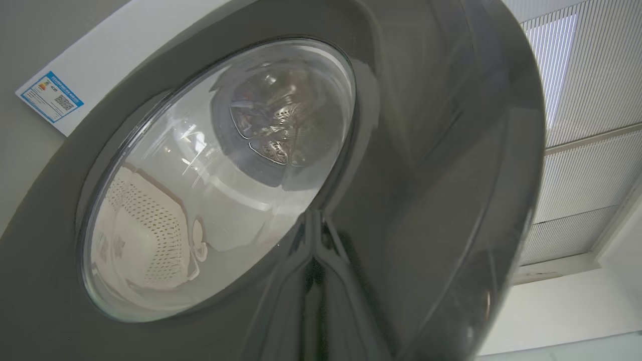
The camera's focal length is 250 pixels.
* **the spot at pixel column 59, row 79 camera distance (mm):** 381
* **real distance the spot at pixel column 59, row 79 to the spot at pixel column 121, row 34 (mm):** 163
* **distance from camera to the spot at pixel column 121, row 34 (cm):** 33.3
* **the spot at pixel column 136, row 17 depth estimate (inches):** 12.6
